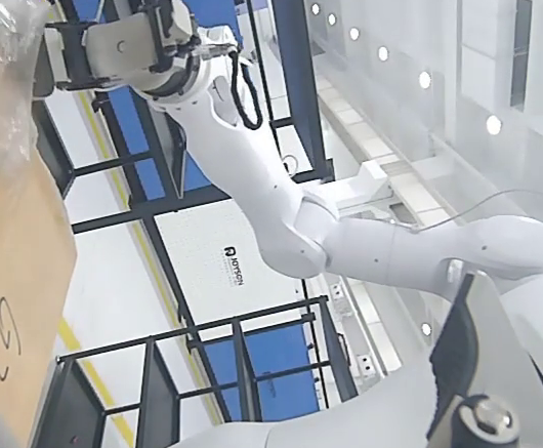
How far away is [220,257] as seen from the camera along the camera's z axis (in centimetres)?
359.5

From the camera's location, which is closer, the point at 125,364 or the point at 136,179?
the point at 125,364

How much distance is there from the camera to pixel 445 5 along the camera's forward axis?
577.2cm

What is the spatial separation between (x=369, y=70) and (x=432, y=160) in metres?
1.56

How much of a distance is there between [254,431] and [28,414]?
1.158 ft

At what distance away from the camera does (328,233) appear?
25.81 inches

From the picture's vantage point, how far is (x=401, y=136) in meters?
6.68

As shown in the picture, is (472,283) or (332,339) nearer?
(472,283)

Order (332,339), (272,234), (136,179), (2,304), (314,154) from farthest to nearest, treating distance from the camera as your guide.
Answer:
(136,179) > (332,339) > (314,154) > (272,234) > (2,304)

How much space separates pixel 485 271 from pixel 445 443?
0.60 meters

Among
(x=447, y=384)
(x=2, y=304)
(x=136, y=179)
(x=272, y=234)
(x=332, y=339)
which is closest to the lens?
(x=447, y=384)

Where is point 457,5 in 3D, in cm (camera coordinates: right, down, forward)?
(203.9, -239.7, 568.9)

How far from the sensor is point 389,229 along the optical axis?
668mm

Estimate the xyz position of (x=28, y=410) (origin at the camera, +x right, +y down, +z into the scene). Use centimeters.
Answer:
(-13.3, 10.2, 25.1)

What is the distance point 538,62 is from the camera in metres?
5.24

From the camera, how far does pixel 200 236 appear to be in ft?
11.47

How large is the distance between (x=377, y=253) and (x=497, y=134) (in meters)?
5.68

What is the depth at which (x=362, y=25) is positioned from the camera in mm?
6813

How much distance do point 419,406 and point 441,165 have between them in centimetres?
616.1

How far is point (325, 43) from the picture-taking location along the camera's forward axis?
6.93 metres

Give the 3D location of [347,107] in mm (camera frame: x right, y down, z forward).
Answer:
(1029, -1583, 6913)

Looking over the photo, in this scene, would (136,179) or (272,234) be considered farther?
(136,179)

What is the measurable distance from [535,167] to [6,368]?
20.016ft
